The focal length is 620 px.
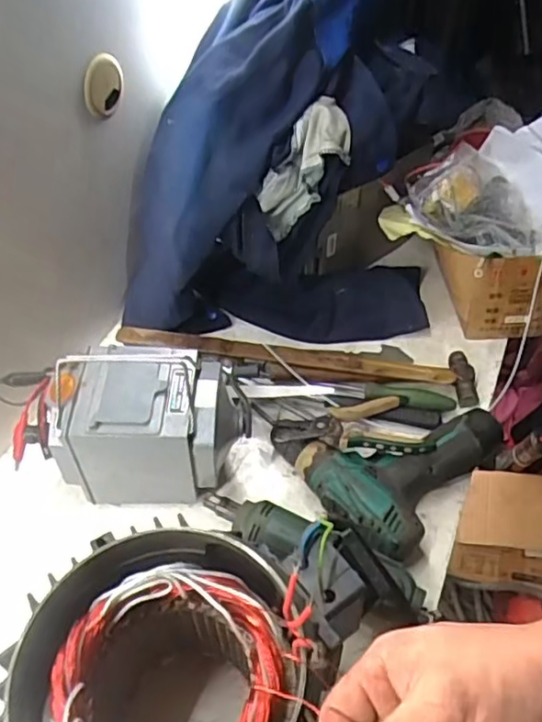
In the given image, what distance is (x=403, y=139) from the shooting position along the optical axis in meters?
0.704

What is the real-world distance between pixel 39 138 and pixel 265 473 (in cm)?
40.8

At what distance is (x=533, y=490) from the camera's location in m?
1.012

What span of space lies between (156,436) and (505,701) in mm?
357

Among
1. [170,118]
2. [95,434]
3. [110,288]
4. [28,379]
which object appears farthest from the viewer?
[110,288]

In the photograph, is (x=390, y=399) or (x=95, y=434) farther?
(x=390, y=399)

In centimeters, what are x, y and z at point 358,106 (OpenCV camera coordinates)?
(9.2, -26.6, 64.6)

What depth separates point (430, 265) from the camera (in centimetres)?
86.2

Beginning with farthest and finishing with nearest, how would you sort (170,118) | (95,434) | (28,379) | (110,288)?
(110,288), (170,118), (28,379), (95,434)

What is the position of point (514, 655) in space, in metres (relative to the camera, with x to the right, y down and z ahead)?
(0.108, 0.130, 0.267)

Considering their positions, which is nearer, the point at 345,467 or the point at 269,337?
the point at 345,467

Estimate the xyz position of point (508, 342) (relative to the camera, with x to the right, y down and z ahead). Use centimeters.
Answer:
(30.2, -2.3, 77.3)

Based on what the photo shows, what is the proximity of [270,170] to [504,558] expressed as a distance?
0.844m

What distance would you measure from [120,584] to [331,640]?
0.142m

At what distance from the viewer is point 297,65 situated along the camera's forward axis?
2.056 ft

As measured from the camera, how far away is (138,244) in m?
0.790

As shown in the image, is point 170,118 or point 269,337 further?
point 269,337

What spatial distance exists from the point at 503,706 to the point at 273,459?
1.437 feet

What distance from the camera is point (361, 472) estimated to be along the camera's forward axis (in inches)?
23.97

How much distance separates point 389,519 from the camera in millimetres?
573

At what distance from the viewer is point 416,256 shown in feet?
2.897

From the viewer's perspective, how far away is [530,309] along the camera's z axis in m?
0.750

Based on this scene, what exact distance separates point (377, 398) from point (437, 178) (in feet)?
0.863
